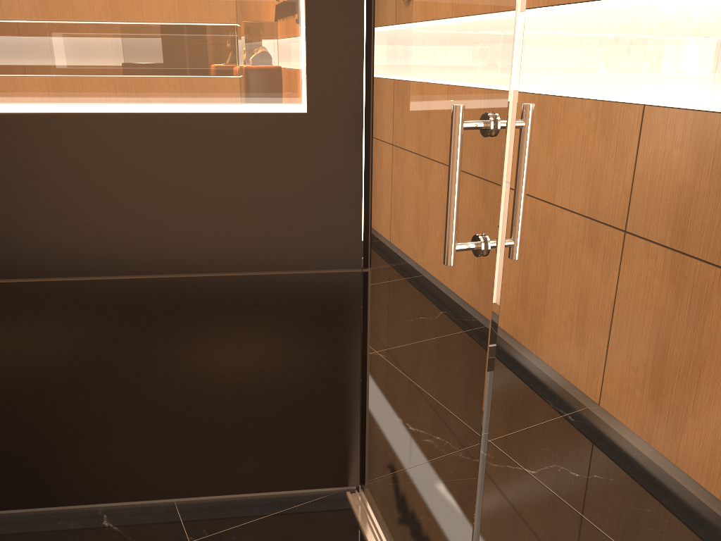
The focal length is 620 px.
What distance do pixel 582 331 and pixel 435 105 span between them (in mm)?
1879

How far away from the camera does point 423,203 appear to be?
1.55 meters

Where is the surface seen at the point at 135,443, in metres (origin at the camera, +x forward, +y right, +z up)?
(2.23, -0.80, -0.62)

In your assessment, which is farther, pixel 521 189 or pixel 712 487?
pixel 712 487

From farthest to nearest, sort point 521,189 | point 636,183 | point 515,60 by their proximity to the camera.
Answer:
point 636,183 > point 521,189 > point 515,60

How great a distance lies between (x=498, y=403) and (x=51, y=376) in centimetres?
201

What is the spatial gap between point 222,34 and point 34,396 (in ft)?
4.46

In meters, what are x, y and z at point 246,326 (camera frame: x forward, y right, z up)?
(2.13, -0.39, -0.19)

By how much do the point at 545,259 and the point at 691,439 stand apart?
112 centimetres

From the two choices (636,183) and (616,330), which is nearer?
(636,183)

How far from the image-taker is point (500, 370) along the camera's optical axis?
135 inches

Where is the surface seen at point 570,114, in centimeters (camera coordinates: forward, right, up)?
(289, 97, 72)

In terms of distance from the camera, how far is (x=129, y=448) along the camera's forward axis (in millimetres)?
2233

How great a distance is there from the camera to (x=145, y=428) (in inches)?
87.2

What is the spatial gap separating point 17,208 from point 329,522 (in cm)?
151

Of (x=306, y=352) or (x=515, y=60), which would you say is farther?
(x=306, y=352)

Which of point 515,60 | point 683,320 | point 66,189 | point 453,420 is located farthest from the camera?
point 683,320

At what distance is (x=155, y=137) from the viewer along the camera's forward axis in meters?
1.90

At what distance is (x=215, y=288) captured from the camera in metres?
2.08

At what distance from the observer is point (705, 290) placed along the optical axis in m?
2.25

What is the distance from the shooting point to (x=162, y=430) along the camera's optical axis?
2.23 m

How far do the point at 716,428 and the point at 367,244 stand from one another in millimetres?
1441

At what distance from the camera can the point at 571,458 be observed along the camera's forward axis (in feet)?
8.75
